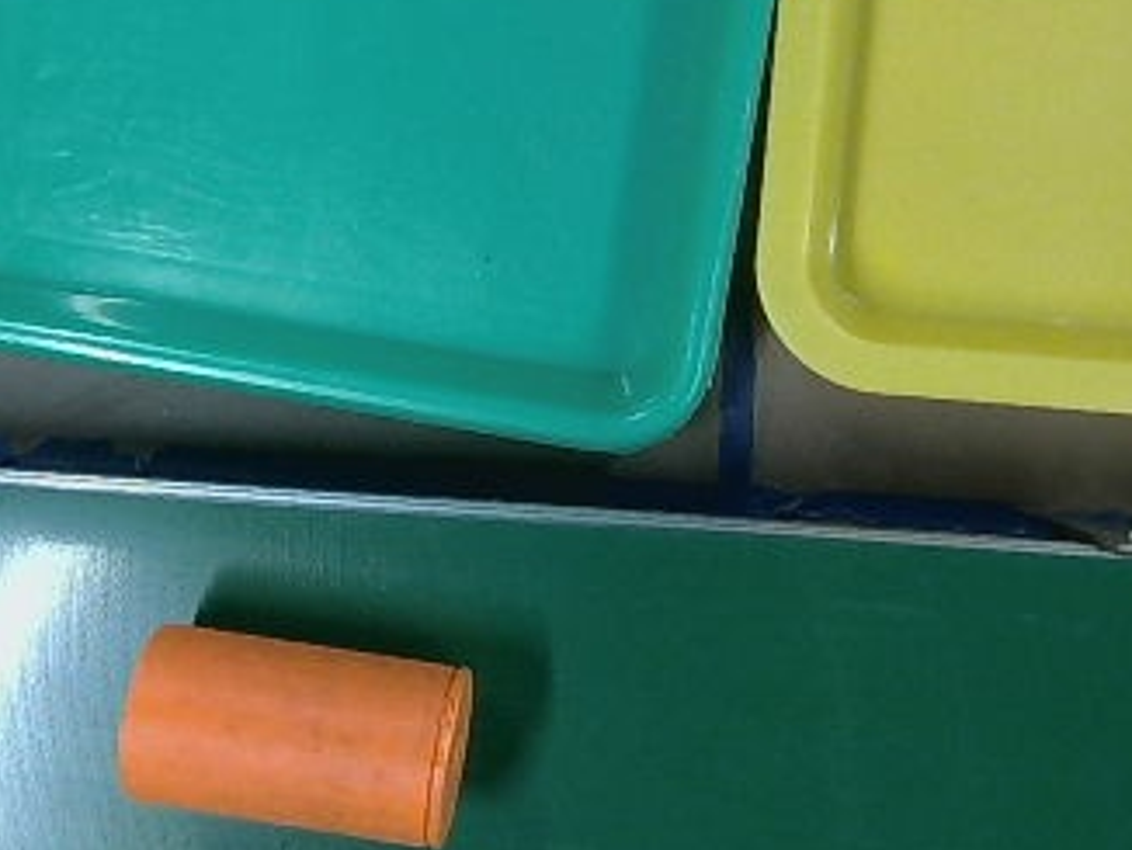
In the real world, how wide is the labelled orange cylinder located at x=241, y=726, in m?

Width-wise, the labelled orange cylinder located at x=241, y=726 comes in at 0.045m.

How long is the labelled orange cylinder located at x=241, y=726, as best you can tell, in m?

At full length, the labelled orange cylinder located at x=241, y=726 measures close to 0.087m.

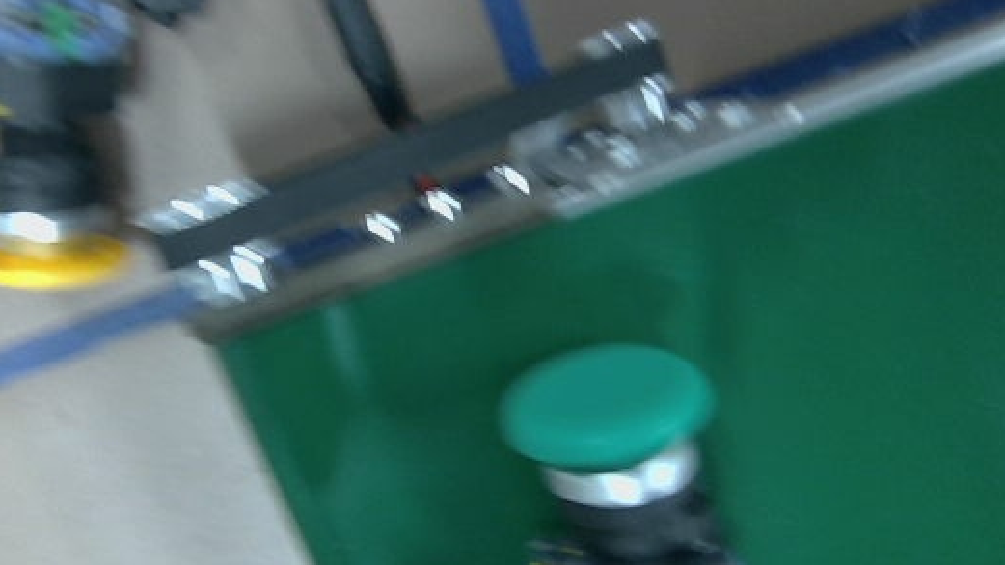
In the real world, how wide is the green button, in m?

Width-wise, the green button comes in at 0.025m.

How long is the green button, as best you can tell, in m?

At full length, the green button measures close to 0.045m.

